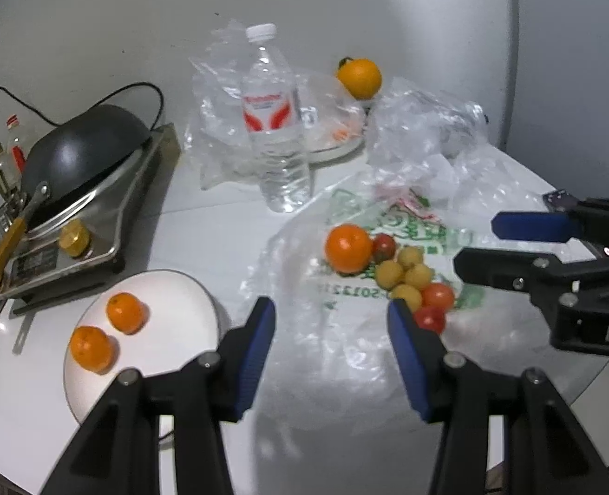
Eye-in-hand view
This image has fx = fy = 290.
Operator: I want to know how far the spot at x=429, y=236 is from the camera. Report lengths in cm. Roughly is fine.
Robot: 29 cm.
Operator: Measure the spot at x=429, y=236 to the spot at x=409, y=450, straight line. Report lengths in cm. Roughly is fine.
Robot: 22 cm.
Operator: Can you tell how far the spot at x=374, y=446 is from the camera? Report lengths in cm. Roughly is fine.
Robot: 15 cm.
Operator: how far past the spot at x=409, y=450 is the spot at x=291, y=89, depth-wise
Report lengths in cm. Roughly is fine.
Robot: 12 cm.
